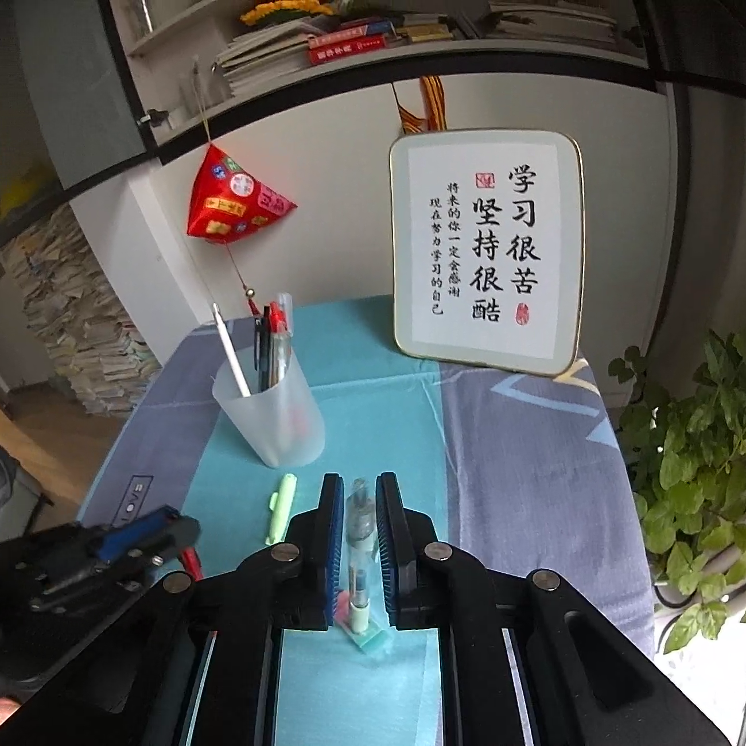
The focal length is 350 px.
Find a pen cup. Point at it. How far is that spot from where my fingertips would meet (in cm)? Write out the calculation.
Where the fingertips would meet: pixel (360, 489), depth: about 12.9 cm
Pen cup: pixel (279, 420), depth: about 27.4 cm
Forward = object depth - fingertip depth = 27.4 - 12.9 = 14.5 cm
Right of the fingertips: about -6.3 cm
Down from the fingertips: about -1.4 cm
Distance = sqrt(forward^2 + right^2 + down^2) = sqrt(14.5^2 + (-6.3)^2 + (-1.4)^2) = 15.9 cm
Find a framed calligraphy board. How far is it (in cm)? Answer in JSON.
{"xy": [486, 205], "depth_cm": 28.3}
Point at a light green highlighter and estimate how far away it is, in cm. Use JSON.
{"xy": [282, 498], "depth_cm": 28.0}
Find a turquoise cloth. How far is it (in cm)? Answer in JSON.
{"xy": [377, 397], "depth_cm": 35.2}
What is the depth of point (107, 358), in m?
1.111
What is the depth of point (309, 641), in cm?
19.9
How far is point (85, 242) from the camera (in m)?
0.725
